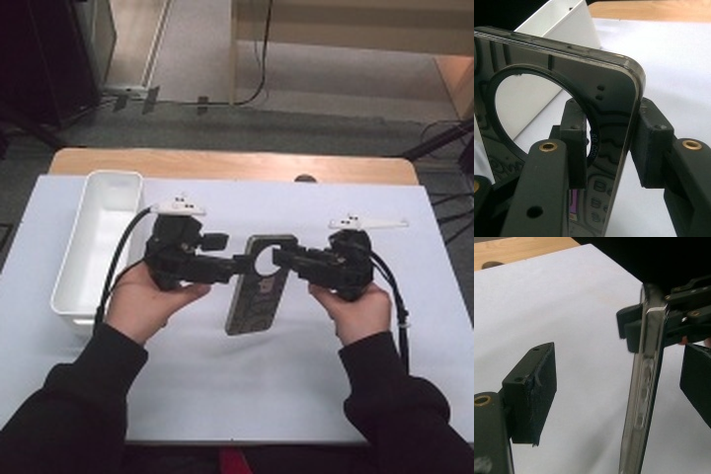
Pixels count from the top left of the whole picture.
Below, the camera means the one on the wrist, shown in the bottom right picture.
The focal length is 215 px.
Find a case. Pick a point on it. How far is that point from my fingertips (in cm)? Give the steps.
Where the fingertips would meet: pixel (616, 359), depth ≈ 11.2 cm
Case: pixel (645, 385), depth ≈ 10.2 cm
Ahead = object depth - fingertip depth = 10.2 - 11.2 = -1.0 cm
Right of the fingertips ≈ 1.3 cm
Down from the fingertips ≈ 1.2 cm
Straight-line distance = √(ahead² + right² + down²) = √((-1.0)² + 1.3² + 1.2²) = 2.0 cm
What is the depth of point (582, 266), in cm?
46.1
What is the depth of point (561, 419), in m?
0.25
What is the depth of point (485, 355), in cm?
26.5
